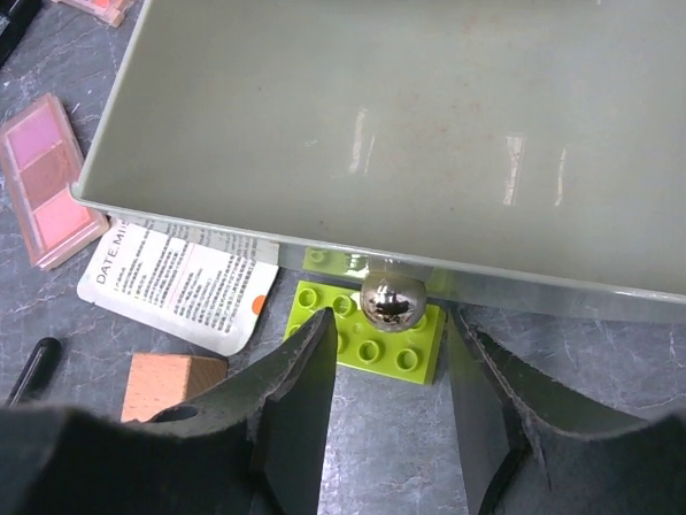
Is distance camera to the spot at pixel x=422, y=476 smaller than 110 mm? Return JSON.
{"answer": false}
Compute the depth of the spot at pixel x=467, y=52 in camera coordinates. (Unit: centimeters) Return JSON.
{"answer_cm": 22.2}
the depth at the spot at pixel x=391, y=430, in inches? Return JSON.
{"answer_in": 8.2}
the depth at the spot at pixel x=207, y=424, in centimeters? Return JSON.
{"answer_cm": 6.9}
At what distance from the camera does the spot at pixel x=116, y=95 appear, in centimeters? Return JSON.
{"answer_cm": 18.3}
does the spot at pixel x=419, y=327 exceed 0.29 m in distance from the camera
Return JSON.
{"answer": false}
